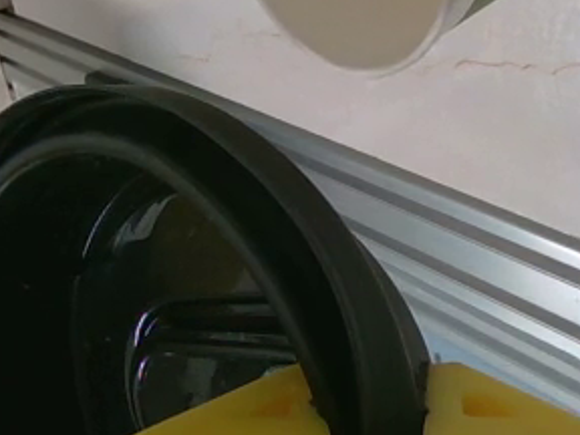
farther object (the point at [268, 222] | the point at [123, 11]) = the point at [123, 11]
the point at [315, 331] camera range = 7.8 centimetres
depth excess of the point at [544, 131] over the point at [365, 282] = 22.5 centimetres
